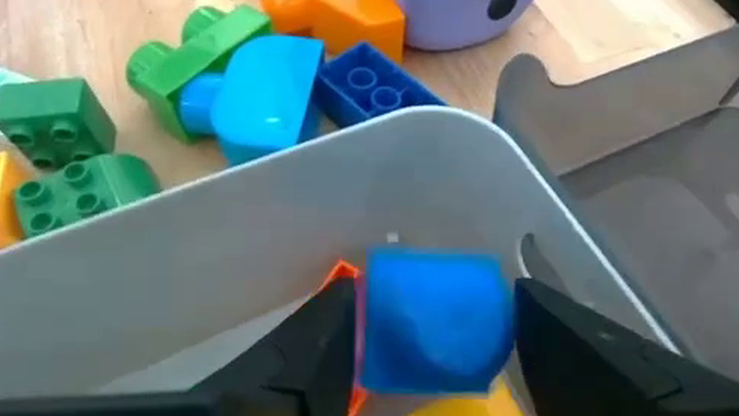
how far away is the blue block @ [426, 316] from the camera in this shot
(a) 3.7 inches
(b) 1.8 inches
a

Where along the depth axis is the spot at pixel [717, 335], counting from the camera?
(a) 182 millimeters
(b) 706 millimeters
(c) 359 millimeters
a

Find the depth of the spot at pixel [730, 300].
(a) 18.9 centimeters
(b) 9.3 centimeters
a

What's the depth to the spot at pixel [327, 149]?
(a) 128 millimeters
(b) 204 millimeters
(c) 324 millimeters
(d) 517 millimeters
a

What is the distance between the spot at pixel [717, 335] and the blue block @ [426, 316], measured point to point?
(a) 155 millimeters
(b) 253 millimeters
a

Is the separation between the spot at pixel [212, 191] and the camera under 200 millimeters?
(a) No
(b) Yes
b

